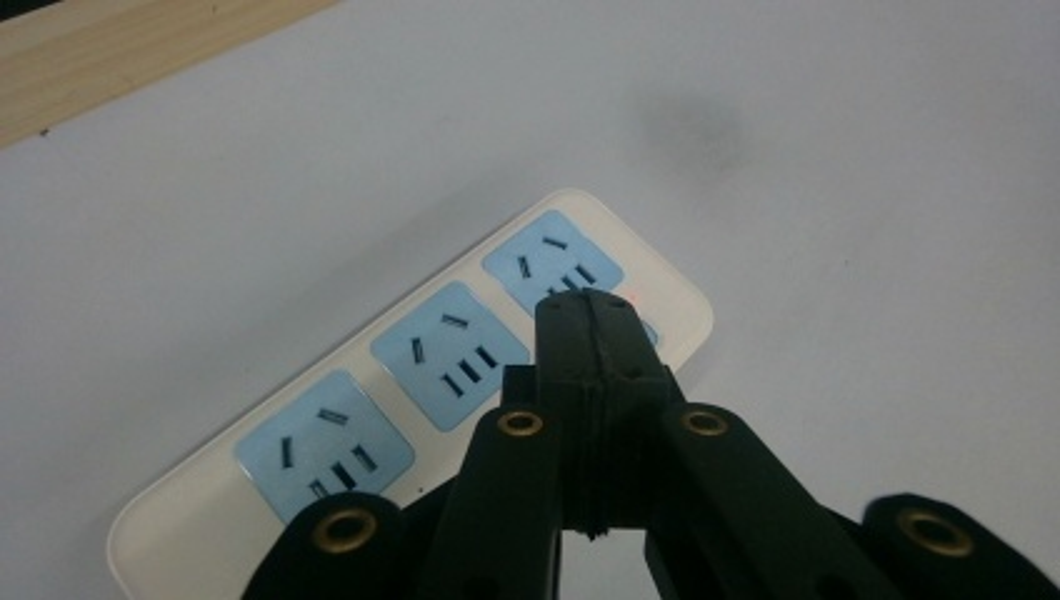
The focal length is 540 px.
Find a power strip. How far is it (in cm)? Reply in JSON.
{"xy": [363, 428], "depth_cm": 14.3}
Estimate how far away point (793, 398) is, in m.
0.196
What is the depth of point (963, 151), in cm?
26.5
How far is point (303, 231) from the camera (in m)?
0.200
